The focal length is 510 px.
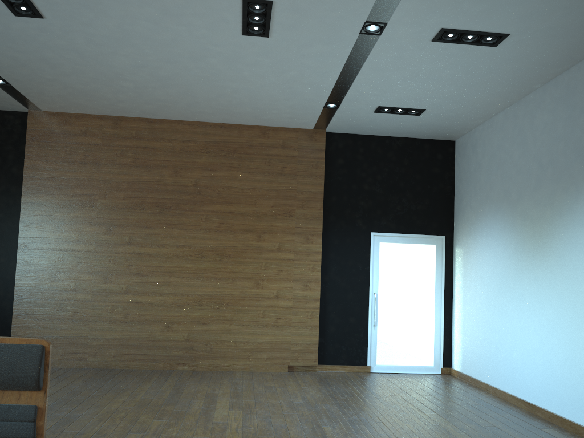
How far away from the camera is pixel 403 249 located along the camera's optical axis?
26.2 ft

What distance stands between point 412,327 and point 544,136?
11.4 feet

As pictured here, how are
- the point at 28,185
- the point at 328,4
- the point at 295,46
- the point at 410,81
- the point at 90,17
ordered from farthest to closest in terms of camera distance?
the point at 28,185 > the point at 410,81 > the point at 295,46 > the point at 90,17 > the point at 328,4

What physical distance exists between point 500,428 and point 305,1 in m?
4.40

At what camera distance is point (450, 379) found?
746 centimetres

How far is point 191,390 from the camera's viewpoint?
6.12 metres

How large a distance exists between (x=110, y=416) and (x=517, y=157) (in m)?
5.49

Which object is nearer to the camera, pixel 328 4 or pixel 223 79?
pixel 328 4

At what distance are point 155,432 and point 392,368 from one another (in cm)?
433

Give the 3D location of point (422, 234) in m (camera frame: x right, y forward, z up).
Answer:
(2.06, 8.00, 0.12)

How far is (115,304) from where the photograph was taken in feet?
24.2

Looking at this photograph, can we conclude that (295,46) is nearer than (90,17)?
No

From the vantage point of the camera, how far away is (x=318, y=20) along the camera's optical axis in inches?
178

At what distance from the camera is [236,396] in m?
5.90

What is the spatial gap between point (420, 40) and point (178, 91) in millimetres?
3115

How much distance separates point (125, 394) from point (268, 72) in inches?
158

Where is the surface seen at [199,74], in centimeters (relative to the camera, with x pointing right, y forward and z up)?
(-108, 587, 194)

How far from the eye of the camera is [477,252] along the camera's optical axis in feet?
23.6

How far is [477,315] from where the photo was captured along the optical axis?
714 centimetres

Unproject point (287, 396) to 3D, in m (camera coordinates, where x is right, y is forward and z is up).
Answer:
(-0.06, 5.99, -1.83)

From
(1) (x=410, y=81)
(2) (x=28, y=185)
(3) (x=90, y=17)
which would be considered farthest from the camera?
(2) (x=28, y=185)

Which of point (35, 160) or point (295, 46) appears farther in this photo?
point (35, 160)

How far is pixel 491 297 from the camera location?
22.1 feet
